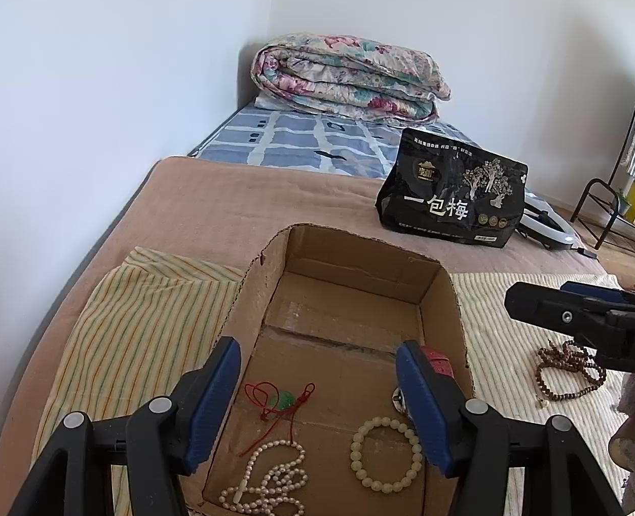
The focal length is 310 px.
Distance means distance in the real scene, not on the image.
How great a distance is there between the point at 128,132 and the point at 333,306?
1.260 feet

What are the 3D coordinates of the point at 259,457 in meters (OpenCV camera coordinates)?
(-0.039, 0.137, 0.180)

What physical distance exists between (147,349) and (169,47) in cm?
50.8

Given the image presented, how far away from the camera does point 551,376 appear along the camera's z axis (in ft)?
0.873

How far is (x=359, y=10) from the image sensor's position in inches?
46.03

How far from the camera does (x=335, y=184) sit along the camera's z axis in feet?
1.774

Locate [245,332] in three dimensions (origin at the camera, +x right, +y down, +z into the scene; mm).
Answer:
(-56, 57, 232)

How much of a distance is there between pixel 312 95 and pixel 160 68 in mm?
694

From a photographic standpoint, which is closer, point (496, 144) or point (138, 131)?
point (138, 131)

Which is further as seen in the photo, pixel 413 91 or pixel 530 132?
pixel 530 132

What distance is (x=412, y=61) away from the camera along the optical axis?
3.044 feet

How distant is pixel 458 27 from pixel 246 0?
111.1cm

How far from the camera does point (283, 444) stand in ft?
0.626

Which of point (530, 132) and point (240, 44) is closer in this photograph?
point (240, 44)

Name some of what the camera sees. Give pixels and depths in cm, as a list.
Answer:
- bed (212, 193): 45.8 cm

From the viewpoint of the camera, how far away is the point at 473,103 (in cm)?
144.5

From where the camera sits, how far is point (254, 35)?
39.94 inches

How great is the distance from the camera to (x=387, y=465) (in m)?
0.187
